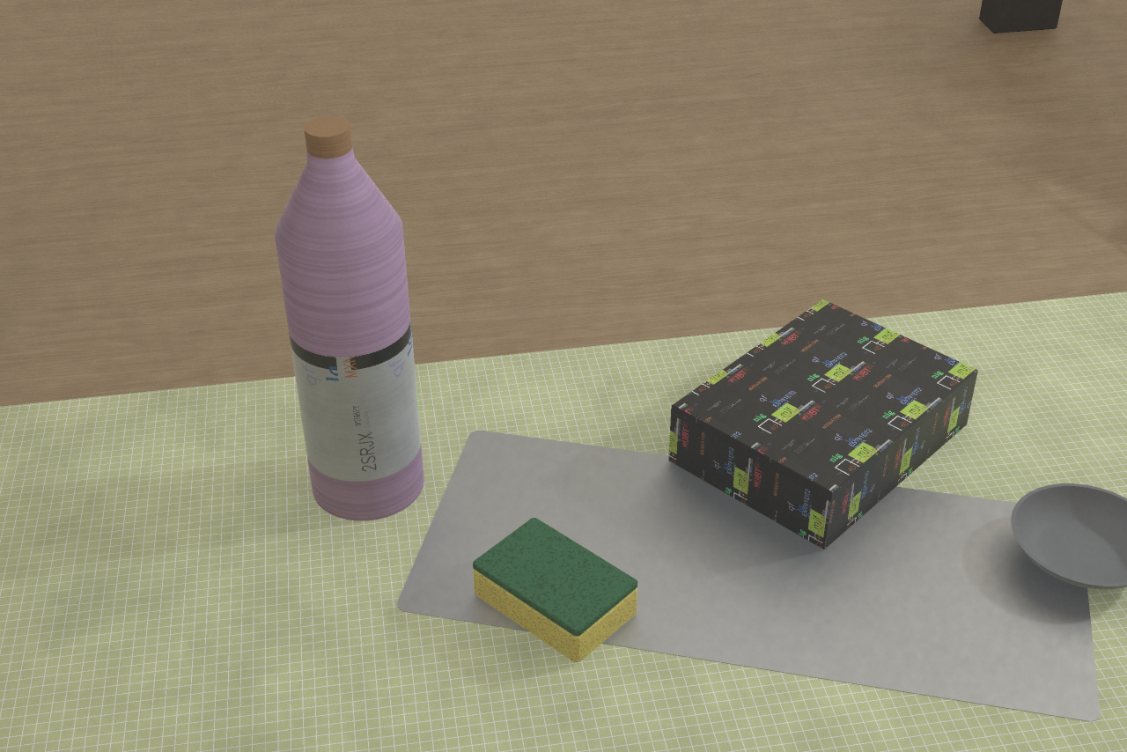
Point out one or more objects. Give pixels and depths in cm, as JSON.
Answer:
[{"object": "sponge", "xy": [556, 588], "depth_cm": 98.5}, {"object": "box", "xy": [821, 420], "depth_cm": 109.3}]

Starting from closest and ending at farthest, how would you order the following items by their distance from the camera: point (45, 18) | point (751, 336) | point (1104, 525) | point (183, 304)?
point (1104, 525) → point (751, 336) → point (183, 304) → point (45, 18)

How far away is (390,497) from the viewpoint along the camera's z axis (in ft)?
3.561

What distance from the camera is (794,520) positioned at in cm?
106.9

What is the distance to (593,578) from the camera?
3.259 feet

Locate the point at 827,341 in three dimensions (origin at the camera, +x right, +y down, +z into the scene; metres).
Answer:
(0.218, -0.029, 1.177)

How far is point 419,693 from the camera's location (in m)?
0.955

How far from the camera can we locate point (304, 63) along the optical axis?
3.706 meters

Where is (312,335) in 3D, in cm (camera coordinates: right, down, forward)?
(-17.5, -2.8, 99.3)

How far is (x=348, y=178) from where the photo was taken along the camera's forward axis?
0.947m

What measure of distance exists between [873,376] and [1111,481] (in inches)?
7.96

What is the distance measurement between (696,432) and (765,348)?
11.3 cm

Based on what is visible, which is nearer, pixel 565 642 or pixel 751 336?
pixel 565 642

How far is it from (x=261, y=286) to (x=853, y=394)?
6.364 ft

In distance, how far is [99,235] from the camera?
3022mm

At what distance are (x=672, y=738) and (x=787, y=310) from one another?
1928mm

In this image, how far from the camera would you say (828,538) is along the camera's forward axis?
1058 mm

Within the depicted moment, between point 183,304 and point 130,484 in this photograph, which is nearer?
point 130,484
